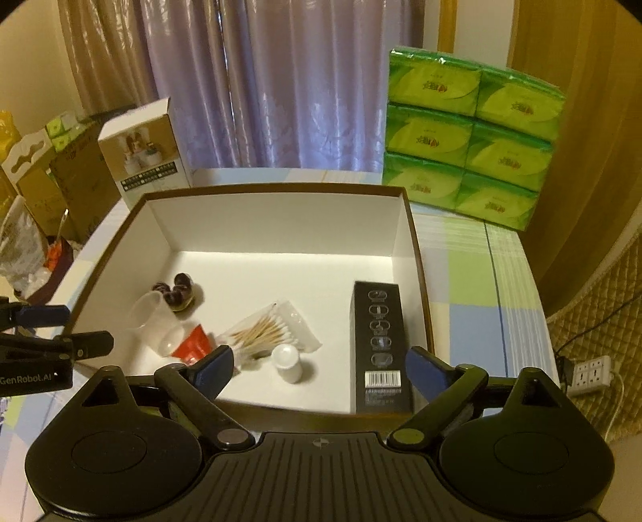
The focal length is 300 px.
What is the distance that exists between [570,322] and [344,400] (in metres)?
0.761

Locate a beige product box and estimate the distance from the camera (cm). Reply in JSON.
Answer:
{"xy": [145, 155], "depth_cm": 41.8}

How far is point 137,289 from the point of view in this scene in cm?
34.7

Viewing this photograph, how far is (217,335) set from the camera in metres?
0.347

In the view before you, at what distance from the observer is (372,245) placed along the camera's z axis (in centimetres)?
39.5

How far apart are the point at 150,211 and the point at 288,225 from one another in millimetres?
201

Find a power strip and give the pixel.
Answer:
(590,374)

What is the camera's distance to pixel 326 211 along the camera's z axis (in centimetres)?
35.7

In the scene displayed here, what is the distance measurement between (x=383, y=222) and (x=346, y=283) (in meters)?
0.091

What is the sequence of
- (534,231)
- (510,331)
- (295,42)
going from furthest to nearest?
(295,42), (534,231), (510,331)

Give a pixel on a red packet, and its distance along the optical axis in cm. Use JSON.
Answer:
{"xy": [193, 343], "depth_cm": 31.0}

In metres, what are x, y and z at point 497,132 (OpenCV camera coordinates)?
(0.253, -0.208, 0.339)

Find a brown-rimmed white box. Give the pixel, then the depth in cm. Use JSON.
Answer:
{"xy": [277, 221], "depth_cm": 37.4}

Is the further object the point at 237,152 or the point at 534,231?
the point at 237,152

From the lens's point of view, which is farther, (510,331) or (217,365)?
(510,331)

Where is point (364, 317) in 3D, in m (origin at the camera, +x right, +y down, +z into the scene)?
(0.039, 0.035, 0.263)

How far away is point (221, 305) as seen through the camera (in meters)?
0.373

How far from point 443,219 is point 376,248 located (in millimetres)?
151

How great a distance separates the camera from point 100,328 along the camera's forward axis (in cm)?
27.2

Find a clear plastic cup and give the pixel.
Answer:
(155,321)

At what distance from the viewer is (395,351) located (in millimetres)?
240

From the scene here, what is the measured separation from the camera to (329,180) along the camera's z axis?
53.5 cm

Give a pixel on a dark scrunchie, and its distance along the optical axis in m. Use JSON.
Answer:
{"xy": [179, 289], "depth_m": 0.348}
